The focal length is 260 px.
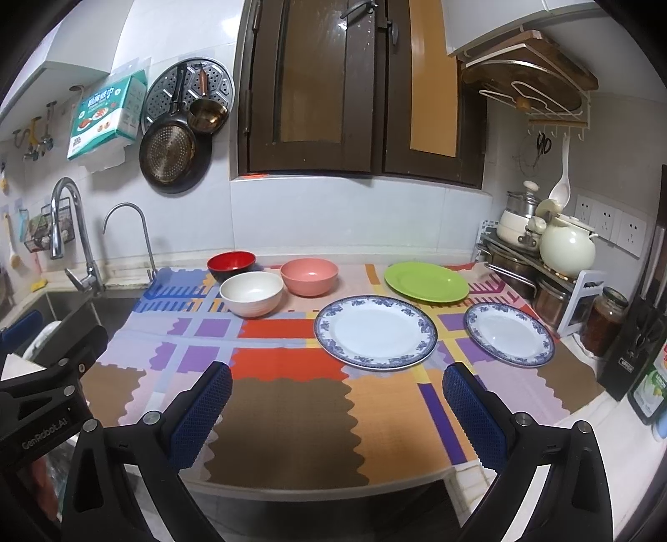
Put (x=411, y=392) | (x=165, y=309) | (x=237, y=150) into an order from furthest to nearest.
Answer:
(x=237, y=150) → (x=165, y=309) → (x=411, y=392)

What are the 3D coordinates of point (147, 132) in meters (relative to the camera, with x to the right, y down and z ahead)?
(-0.479, -0.389, 0.426)

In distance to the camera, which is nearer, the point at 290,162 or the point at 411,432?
the point at 411,432

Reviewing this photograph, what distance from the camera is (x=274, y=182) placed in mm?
583

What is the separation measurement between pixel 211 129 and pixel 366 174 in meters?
0.411

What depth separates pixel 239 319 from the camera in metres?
0.466

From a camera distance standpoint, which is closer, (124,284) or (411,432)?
(411,432)

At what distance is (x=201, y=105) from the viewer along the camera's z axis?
0.410m

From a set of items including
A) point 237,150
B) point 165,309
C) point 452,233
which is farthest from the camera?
point 452,233

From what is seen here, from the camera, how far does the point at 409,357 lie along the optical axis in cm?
37.0

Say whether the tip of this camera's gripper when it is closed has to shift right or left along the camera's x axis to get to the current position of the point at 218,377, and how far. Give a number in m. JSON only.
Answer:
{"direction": "left", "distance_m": 0.050}

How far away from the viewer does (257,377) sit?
34.0cm

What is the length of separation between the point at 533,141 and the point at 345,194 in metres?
0.585

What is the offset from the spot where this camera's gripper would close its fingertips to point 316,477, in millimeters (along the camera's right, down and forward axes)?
(-23, 161, 84)

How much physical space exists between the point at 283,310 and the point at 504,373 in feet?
1.394

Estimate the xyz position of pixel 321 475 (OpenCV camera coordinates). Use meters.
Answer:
(-0.017, 0.196, 0.215)

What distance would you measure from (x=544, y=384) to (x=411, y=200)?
21.33 inches

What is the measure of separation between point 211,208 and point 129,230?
0.295 m

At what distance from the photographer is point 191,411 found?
7.0 centimetres

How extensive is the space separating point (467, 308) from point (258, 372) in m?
0.452

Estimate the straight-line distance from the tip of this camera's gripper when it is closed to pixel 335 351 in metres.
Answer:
0.258

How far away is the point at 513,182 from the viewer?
2.064 feet

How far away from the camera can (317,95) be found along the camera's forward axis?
53.2 centimetres

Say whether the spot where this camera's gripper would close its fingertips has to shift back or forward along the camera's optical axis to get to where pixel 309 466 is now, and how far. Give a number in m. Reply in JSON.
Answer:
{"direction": "forward", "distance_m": 0.096}

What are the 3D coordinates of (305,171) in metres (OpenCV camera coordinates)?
(-0.082, -0.294, 0.604)

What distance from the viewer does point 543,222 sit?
0.389m

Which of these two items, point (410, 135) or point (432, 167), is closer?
point (410, 135)
